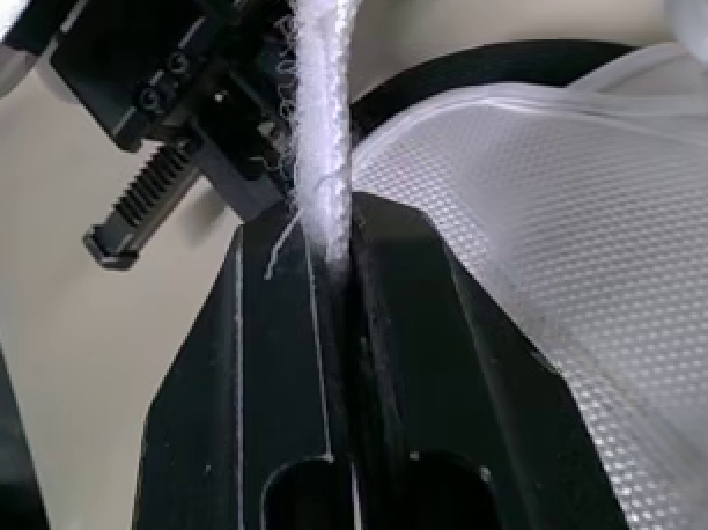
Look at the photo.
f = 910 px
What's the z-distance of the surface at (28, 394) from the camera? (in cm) 26.7
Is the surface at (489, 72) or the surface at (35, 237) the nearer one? surface at (489, 72)
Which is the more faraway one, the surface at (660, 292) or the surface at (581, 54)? surface at (581, 54)
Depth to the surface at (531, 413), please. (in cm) 7.0
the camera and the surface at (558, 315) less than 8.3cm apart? No
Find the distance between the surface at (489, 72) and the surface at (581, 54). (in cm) 2.2
